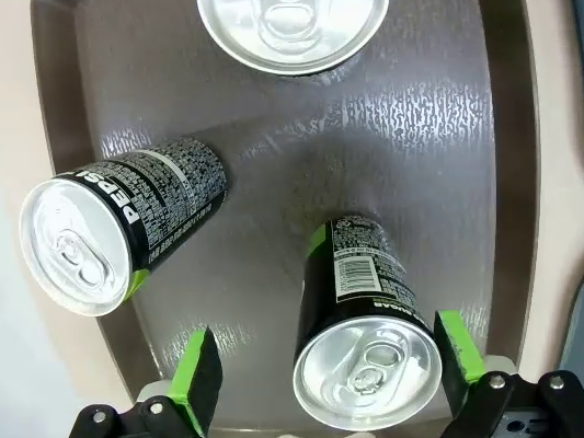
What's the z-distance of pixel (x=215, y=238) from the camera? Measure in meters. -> 0.246 metres
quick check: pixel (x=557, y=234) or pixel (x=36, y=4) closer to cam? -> pixel (x=36, y=4)
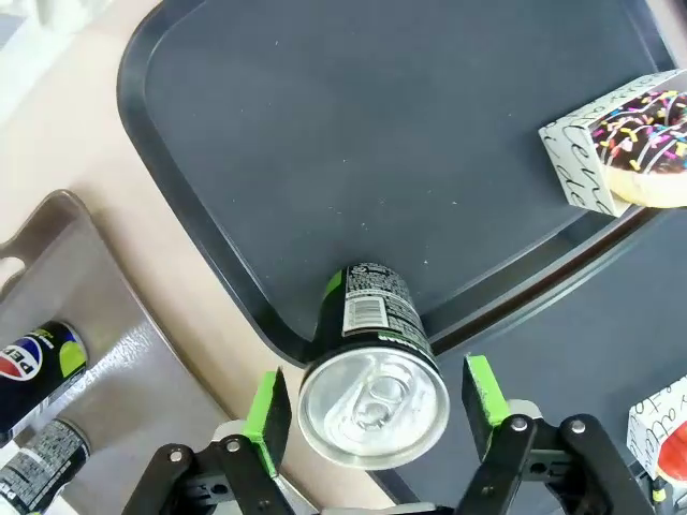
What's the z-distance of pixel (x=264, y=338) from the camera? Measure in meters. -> 0.234 metres
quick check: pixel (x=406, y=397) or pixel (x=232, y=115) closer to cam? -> pixel (x=406, y=397)
